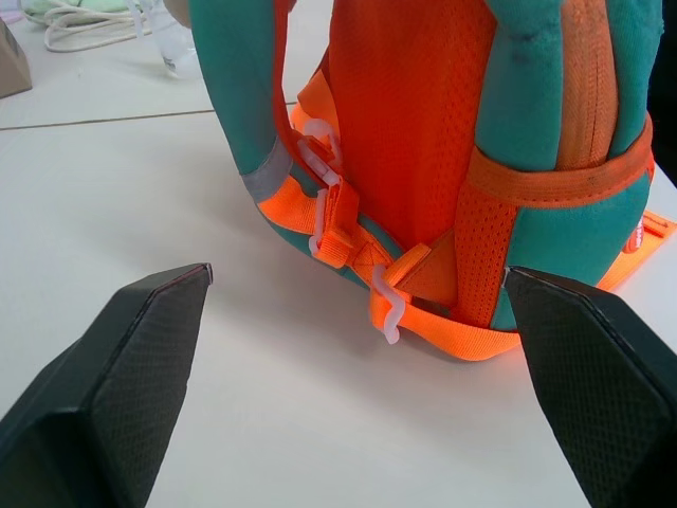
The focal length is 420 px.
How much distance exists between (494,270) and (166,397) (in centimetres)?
10.7

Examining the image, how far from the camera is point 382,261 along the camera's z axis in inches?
6.82

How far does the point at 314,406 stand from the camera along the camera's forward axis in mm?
178

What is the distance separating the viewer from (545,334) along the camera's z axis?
3.26 inches

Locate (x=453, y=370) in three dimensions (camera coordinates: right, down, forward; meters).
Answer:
(0.053, 0.051, 0.182)

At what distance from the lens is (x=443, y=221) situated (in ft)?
0.482

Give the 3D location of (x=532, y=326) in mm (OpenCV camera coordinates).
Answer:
(43, 16, 89)

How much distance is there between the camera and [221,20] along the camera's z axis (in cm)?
13.7

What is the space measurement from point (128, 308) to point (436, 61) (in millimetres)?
106

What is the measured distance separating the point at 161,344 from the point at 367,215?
134 millimetres

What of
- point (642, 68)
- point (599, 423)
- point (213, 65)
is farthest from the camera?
point (213, 65)

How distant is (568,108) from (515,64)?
0.018 m

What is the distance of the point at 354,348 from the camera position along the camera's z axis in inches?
7.66

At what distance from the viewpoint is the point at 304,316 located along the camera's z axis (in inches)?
8.20

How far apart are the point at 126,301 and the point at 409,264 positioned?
0.353 feet

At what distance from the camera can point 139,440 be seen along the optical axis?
6.6 cm

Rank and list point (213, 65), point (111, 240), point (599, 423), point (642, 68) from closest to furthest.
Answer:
point (599, 423) < point (642, 68) < point (213, 65) < point (111, 240)

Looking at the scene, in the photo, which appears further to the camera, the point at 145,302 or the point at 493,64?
the point at 493,64

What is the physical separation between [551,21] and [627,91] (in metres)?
0.030

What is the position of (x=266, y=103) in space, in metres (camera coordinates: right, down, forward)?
(-0.027, -0.061, 0.167)

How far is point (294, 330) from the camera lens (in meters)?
0.204

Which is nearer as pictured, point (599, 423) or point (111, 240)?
point (599, 423)

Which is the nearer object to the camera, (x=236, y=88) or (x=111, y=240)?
(x=236, y=88)
